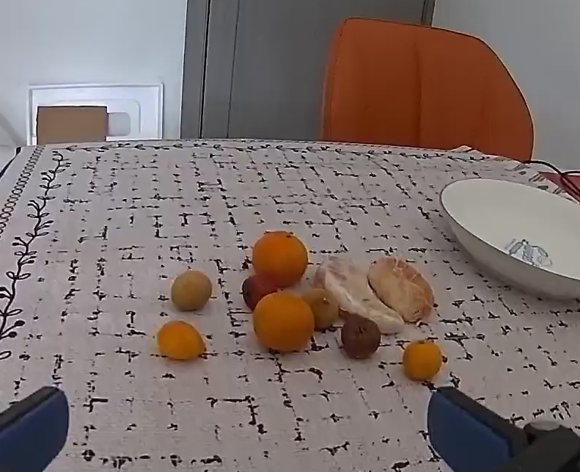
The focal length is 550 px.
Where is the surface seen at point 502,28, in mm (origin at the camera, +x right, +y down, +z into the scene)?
(645, -624, 1485)

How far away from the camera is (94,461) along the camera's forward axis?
0.231 m

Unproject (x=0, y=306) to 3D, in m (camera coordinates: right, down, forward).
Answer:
(-0.188, 0.044, 0.321)

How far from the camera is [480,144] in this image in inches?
40.66

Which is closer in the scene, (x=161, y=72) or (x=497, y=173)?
(x=497, y=173)

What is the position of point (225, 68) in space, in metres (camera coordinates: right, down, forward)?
(-0.211, -0.564, 1.783)

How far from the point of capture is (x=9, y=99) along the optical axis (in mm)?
1637

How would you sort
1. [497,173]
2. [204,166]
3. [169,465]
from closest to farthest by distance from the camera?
1. [169,465]
2. [204,166]
3. [497,173]

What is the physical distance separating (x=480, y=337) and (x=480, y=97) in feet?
2.580

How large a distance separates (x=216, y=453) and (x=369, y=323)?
0.131 metres

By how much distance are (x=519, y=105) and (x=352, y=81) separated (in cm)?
36.7

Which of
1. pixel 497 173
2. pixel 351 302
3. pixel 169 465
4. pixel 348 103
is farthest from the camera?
pixel 348 103

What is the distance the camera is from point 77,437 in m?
0.241

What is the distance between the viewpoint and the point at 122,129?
1.763 meters

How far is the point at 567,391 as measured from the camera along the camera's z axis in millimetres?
318

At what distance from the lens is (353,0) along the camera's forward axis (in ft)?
5.832

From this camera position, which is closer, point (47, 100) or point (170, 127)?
point (47, 100)

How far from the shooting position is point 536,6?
131.5 cm

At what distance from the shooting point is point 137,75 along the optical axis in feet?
5.660

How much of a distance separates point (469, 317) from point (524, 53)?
127.8 cm

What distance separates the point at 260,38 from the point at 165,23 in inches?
12.65

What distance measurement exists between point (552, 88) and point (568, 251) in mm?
994
